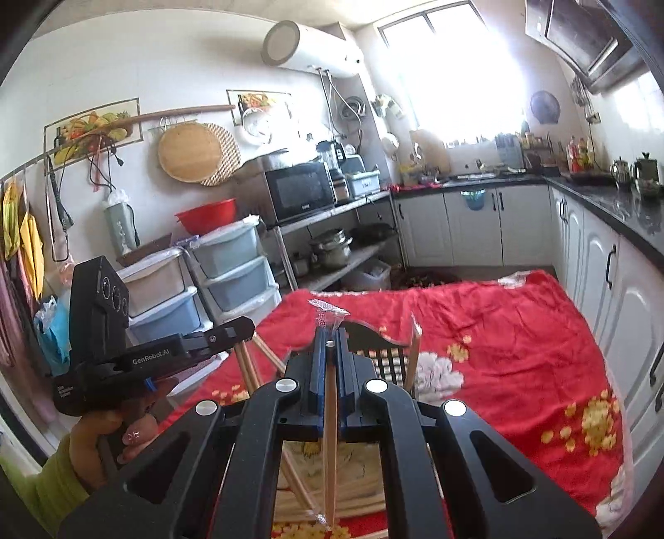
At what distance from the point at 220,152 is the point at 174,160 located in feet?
0.938

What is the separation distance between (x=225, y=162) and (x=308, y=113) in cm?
93.2

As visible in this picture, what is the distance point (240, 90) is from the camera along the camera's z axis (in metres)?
1.319

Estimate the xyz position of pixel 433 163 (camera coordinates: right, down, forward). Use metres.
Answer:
(0.956, -1.013, 2.065)

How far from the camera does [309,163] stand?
49.92 inches

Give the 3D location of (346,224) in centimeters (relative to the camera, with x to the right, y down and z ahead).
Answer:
(14.5, -40.9, 213.8)

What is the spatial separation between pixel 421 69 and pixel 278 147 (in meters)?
1.743

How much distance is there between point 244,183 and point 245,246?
40.9 centimetres

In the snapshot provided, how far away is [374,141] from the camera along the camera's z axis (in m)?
2.074

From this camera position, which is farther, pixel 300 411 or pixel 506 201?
pixel 506 201

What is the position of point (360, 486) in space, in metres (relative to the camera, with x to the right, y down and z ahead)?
(0.036, 0.253, 0.222)

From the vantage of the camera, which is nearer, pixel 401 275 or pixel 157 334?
pixel 157 334

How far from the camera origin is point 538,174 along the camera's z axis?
1311mm

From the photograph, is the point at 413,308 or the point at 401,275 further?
the point at 401,275

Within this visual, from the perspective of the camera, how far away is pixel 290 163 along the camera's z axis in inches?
47.68

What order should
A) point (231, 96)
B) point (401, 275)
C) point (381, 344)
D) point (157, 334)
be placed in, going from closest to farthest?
1. point (381, 344)
2. point (157, 334)
3. point (231, 96)
4. point (401, 275)

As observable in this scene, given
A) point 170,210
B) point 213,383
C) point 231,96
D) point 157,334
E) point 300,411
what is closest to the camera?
point 300,411

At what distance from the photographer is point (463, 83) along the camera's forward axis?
162.9 cm

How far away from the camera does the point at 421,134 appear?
2.025 metres

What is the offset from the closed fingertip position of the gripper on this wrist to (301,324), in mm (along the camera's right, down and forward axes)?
(-75, 98, 530)

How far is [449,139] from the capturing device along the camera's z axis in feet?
6.449

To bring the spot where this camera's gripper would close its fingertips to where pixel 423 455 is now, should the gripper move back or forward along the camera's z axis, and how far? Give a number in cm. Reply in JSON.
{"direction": "back", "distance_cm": 8.3}

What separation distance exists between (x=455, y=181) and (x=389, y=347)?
1.898 m

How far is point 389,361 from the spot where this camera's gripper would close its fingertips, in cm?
20.4

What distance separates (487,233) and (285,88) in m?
1.888

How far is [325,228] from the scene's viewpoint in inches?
75.90

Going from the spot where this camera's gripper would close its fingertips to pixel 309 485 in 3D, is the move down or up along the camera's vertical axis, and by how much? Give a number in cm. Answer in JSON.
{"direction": "down", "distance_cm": 23.0}
